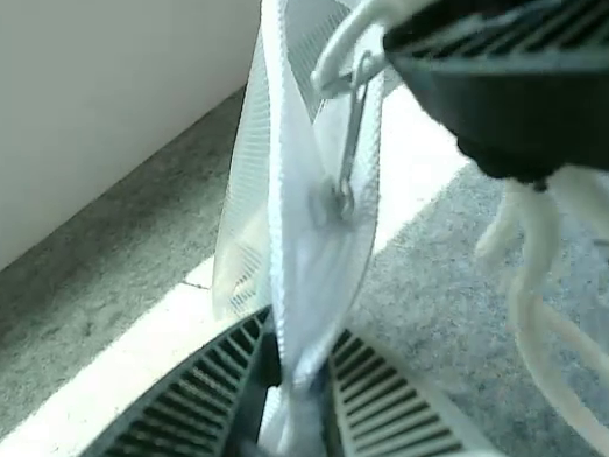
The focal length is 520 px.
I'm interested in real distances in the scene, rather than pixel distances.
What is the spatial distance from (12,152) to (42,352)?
165 millimetres

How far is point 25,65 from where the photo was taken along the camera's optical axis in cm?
39.5

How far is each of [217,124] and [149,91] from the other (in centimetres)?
6.6

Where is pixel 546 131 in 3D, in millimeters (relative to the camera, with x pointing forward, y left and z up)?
(71, -32, 13)

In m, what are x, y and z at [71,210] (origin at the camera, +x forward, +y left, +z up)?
(0.456, 0.202, 0.016)

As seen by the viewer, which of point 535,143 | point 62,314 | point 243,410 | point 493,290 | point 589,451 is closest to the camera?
point 535,143

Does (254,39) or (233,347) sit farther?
(254,39)

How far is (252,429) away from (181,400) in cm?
1.7

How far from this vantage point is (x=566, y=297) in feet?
0.875

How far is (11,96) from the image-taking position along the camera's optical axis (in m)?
0.396

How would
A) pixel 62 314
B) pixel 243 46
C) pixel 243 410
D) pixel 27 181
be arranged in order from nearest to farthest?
1. pixel 243 410
2. pixel 62 314
3. pixel 27 181
4. pixel 243 46

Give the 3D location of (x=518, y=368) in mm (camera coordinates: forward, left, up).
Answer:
(247, -100, -66)

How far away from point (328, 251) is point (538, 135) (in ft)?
0.205

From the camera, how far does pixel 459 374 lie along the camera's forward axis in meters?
0.252

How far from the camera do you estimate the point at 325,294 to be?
0.123 m

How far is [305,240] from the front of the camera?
125mm

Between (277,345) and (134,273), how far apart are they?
0.909 feet

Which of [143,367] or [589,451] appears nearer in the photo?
[589,451]

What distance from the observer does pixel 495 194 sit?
331 millimetres

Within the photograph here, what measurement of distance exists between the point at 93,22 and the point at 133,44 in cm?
3.6

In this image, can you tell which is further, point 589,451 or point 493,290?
point 493,290

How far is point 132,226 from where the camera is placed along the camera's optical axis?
0.416m

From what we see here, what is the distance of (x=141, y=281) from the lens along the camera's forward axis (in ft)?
1.200
